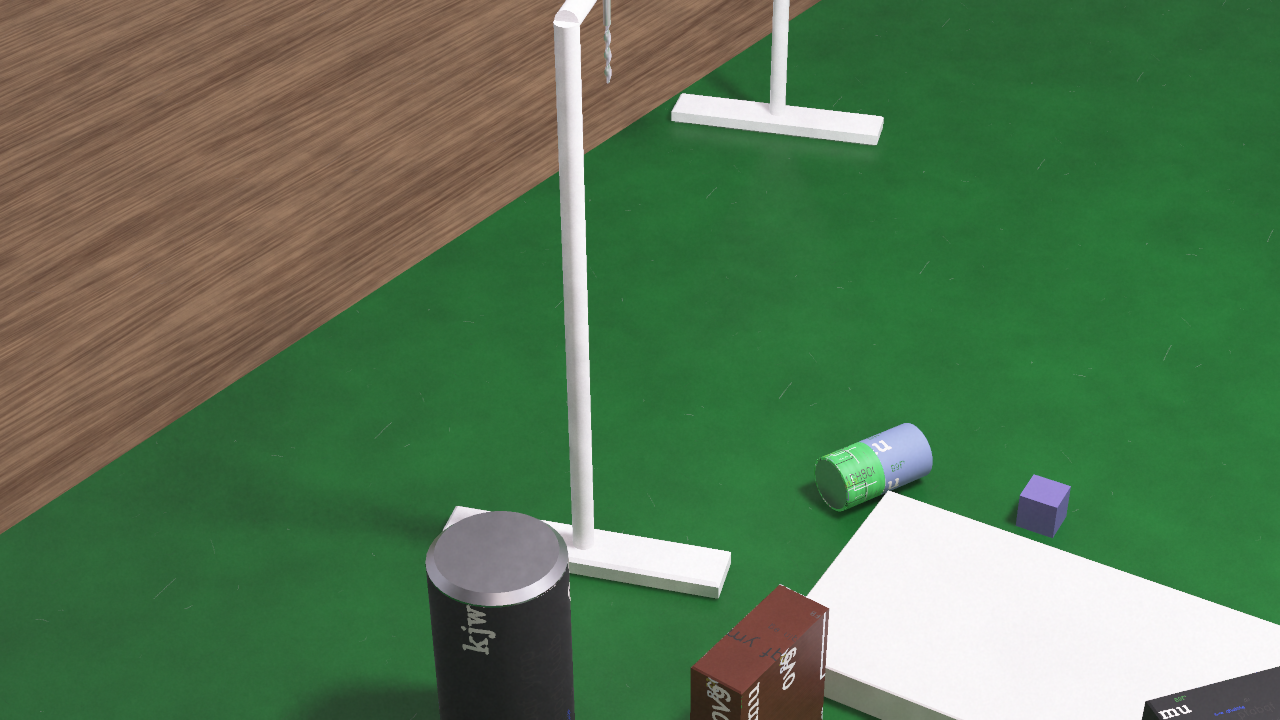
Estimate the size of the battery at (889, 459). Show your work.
True size ≈ 6.9 cm
Opposite edges: (818, 489), (928, 443)
Size in the image = sqrt((928 - 818)^2 + (489 - 443)^2) = 119 px
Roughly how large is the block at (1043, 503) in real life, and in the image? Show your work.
True size ≈ 3.0 cm
Opposite edges: (1034, 531), (1051, 480)
Size in the image = sqrt((1051 - 1034)^2 + (531 - 480)^2) = 54 px
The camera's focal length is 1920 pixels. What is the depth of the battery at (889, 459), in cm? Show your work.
Depth = focal length * true size / size in the image = 1920 * 6.9 / 119 = 111.3 cm
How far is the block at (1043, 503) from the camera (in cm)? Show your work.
Depth = focal length * true size / size in the image = 1920 * 3.0 / 54 = 106.7 cm
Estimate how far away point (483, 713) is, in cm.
90.1
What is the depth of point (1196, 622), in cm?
98.9
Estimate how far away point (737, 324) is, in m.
1.256
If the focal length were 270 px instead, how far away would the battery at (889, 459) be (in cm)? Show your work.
Depth = focal length * true size / size in the image = 270 * 6.9 / 119 = 15.7 cm
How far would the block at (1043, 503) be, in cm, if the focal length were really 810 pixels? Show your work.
Depth = focal length * true size / size in the image = 810 * 3.0 / 54 = 45.0 cm
